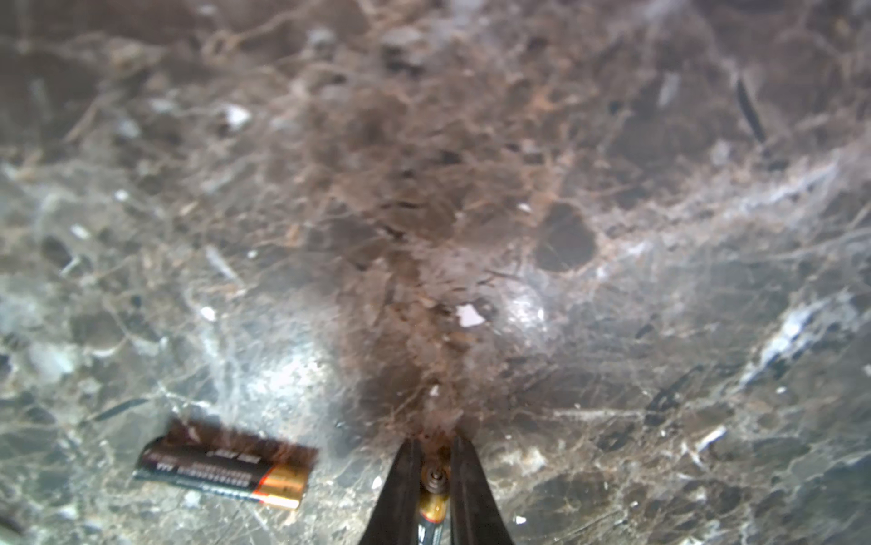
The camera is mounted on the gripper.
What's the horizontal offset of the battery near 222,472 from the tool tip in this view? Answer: left: 2.2 inches
